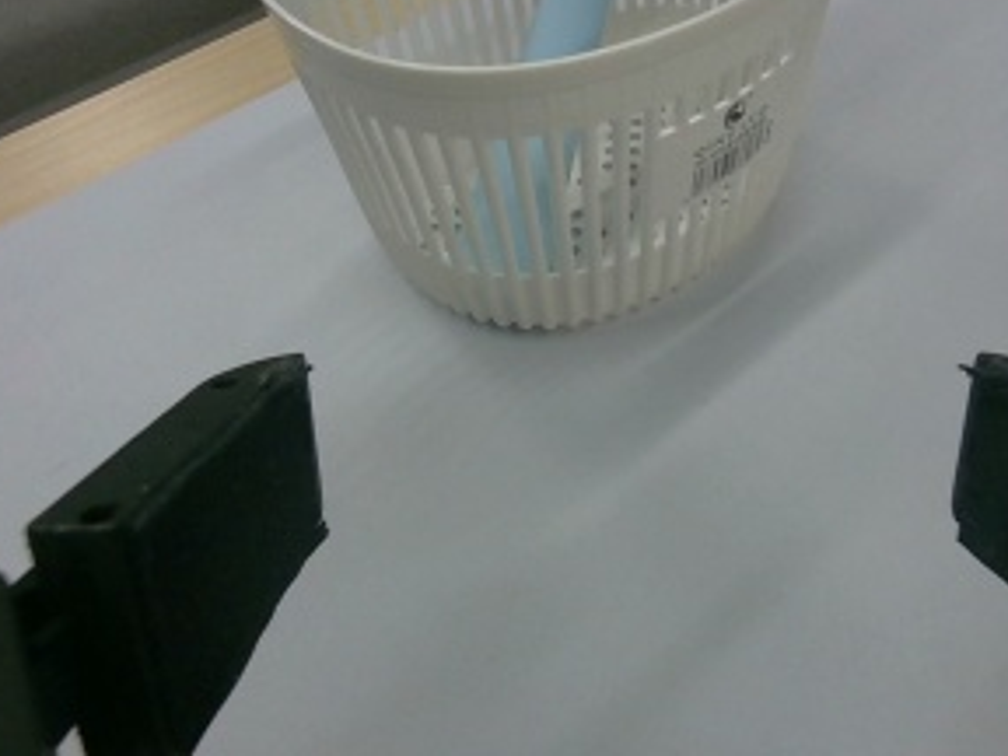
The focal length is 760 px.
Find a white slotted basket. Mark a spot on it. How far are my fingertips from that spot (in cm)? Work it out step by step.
Where the fingertips would meet: pixel (642, 387), depth ≈ 11.4 cm
White slotted basket: pixel (652, 120), depth ≈ 17.6 cm
Forward = object depth − fingertip depth = 17.6 − 11.4 = 6.2 cm
Right of the fingertips ≈ 0.8 cm
Down from the fingertips ≈ -5.7 cm
Straight-line distance = √(forward² + right² + down²) = √(6.2² + 0.8² + (-5.7)²) = 8.5 cm
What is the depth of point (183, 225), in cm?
28.6
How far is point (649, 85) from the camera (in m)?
0.167
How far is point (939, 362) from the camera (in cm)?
23.0
